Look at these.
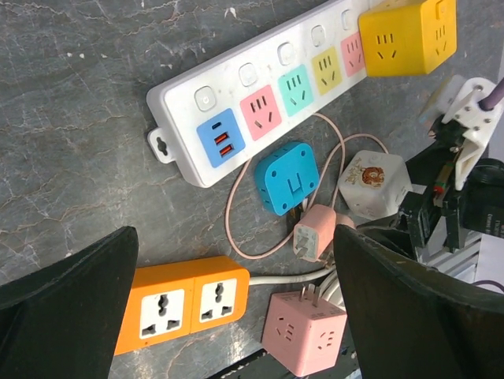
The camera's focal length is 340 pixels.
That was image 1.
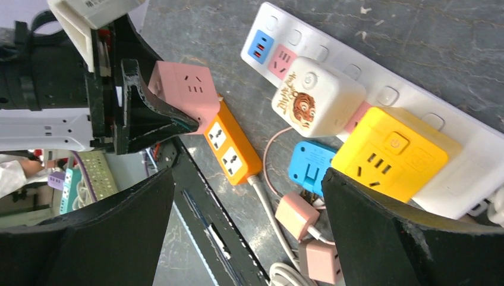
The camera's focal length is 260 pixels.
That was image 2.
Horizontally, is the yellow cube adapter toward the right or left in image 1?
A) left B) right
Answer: B)
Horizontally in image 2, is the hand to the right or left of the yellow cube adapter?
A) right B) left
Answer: B)
